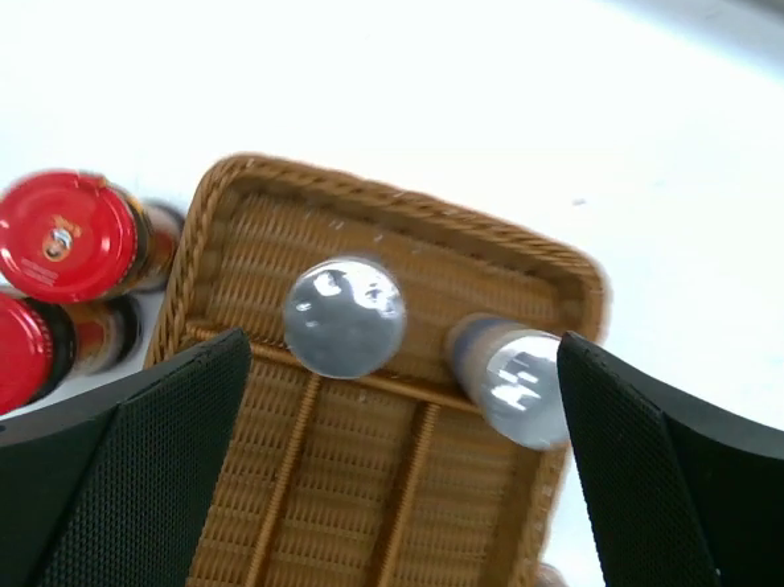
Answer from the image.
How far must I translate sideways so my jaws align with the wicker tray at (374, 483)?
3.2 centimeters left
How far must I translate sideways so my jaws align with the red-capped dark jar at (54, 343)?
18.3 centimeters left
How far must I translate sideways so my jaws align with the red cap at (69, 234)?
16.7 centimeters left
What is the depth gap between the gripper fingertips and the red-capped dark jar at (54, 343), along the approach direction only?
approximately 6.0 centimeters
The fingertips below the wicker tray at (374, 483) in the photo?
no
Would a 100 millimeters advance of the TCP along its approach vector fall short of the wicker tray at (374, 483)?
no
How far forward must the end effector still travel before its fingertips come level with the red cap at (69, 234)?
approximately 9.4 centimeters
